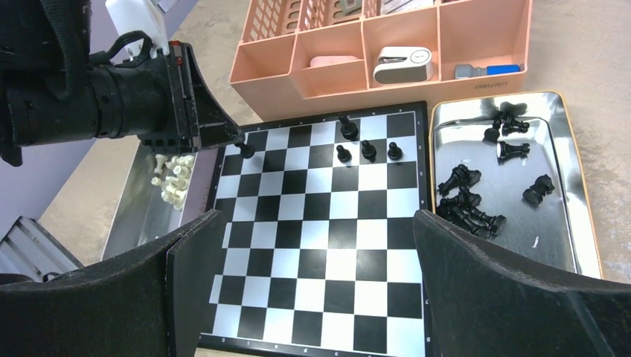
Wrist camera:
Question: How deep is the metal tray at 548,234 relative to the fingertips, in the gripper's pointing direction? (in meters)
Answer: approx. 0.065m

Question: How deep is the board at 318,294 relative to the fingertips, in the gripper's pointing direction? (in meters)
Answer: approx. 0.036m

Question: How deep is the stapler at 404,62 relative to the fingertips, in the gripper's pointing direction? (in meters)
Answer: approx. 0.248m

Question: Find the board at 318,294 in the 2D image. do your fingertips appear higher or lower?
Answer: higher

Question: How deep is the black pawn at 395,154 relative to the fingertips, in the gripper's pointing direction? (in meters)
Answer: approx. 0.165m

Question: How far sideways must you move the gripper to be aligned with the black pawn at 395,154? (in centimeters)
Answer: right 8.3cm

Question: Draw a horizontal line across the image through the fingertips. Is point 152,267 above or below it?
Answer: below

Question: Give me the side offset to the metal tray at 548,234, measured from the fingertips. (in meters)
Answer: right 0.209m

